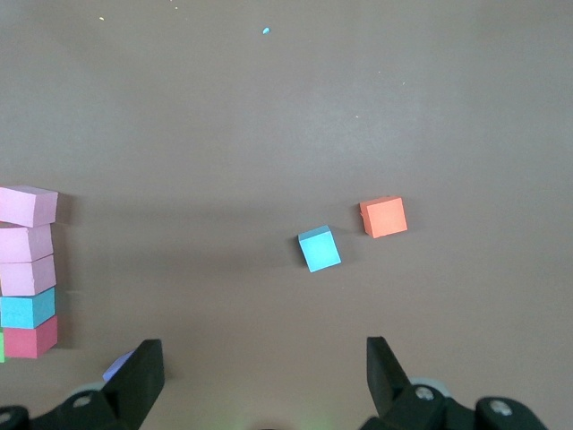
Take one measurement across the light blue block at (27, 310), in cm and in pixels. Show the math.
True span ≈ 5.9 cm
Endpoints: (25, 297), (31, 328)
Apparent span = √((31 - 25)² + (328 - 297)²) = 32 px
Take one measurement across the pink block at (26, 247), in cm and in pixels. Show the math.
True span ≈ 6.2 cm
Endpoints: (26, 227), (26, 262)
Apparent span = 262 - 227 = 35 px
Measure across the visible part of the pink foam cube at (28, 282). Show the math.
True span ≈ 6.1 cm
Endpoints: (25, 262), (30, 295)
Apparent span = √((30 - 25)² + (295 - 262)²) = 33 px
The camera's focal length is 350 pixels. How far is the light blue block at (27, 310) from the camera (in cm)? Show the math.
Depth = focal length · true span / apparent span = 350 · 5.9 / 32 = 64.5 cm
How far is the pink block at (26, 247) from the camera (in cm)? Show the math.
Depth = focal length · true span / apparent span = 350 · 6.2 / 35 = 62.0 cm
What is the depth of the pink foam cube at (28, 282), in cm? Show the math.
Depth = focal length · true span / apparent span = 350 · 6.1 / 33 = 64.7 cm
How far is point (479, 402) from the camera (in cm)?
10.2
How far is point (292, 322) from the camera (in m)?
0.69
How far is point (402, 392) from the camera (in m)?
0.11
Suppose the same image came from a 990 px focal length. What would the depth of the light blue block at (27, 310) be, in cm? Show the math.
Depth = focal length · true span / apparent span = 990 · 5.9 / 32 = 182.5 cm
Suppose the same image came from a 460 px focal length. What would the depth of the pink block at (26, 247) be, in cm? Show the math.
Depth = focal length · true span / apparent span = 460 · 6.2 / 35 = 81.5 cm
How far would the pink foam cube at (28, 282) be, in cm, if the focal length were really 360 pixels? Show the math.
Depth = focal length · true span / apparent span = 360 · 6.1 / 33 = 66.5 cm
